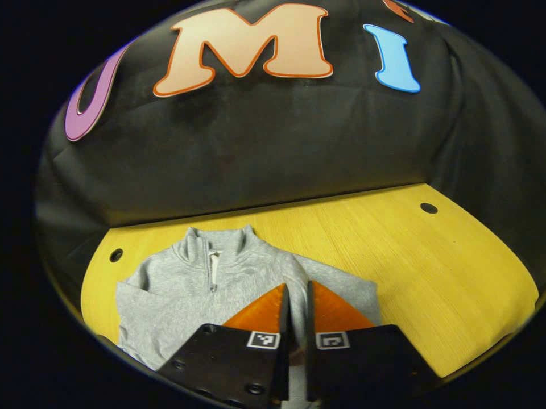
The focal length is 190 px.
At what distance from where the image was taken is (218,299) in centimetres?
22.7

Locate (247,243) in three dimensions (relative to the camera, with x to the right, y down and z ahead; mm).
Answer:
(-48, 80, 324)

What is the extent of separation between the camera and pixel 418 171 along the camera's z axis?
43.7 centimetres

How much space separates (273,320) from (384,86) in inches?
19.97

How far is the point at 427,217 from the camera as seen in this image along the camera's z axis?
0.33 metres

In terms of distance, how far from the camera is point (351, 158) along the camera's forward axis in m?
0.38

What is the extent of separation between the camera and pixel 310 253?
0.30 metres

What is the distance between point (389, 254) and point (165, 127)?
1.679 ft

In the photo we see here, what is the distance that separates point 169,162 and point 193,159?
57mm

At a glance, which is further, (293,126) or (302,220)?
(302,220)

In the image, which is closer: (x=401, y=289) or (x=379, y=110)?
(x=401, y=289)

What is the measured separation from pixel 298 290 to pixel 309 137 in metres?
0.32

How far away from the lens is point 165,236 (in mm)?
389

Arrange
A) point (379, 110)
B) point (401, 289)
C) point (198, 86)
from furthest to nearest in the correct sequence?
point (379, 110) > point (198, 86) > point (401, 289)

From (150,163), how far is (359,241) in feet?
1.55

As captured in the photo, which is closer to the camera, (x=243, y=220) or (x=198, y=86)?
(x=198, y=86)

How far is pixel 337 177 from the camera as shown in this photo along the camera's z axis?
40.5cm

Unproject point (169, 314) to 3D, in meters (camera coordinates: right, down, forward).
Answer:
(-0.174, 0.192, 0.202)

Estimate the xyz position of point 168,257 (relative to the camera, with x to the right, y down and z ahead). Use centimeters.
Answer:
(-21.0, 11.3, 30.3)

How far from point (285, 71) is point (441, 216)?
0.54m

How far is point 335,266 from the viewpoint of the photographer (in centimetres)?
27.3

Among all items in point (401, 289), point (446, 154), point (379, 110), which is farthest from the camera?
point (446, 154)

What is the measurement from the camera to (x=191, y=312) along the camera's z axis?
20.8cm
